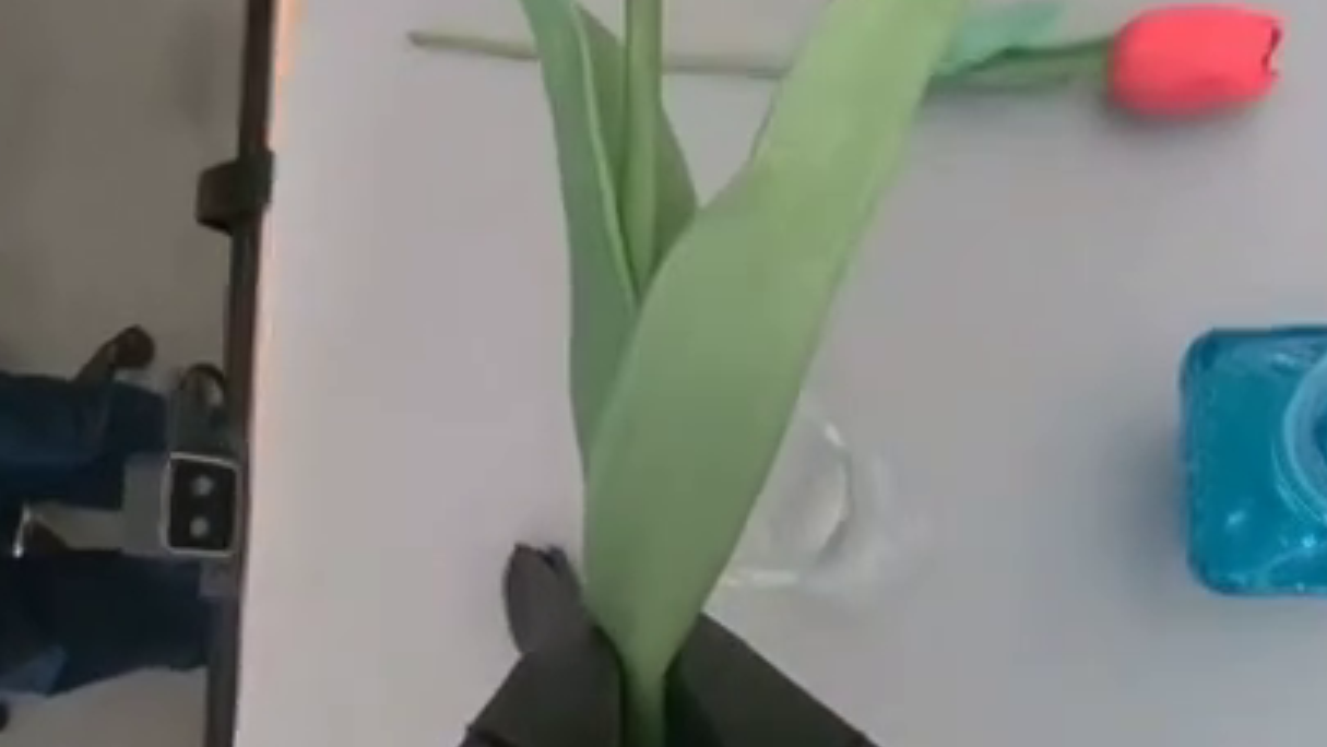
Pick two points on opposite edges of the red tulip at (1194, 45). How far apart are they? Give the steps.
Real size: about 3.1 cm
Edges: (1194, 8), (1194, 113)
Size in the image = 113 - 8 = 105 px
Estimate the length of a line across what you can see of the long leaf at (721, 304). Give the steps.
Real size: about 1.5 cm
Edges: (659, 280), (818, 342)
Size in the image = sqrt((818 - 659)^2 + (342 - 280)^2) = 171 px
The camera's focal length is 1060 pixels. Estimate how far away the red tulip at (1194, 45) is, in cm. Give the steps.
Depth = focal length * real size / size in the image = 1060 * 3.1 / 105 = 31.3 cm
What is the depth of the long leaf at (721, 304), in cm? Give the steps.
Depth = focal length * real size / size in the image = 1060 * 1.5 / 171 = 9.3 cm
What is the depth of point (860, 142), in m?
0.10
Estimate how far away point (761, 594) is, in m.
0.39
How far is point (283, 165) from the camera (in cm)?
50.3
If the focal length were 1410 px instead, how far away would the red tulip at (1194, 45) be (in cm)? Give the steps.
Depth = focal length * real size / size in the image = 1410 * 3.1 / 105 = 41.6 cm
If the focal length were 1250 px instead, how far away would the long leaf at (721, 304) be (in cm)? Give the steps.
Depth = focal length * real size / size in the image = 1250 * 1.5 / 171 = 11.0 cm
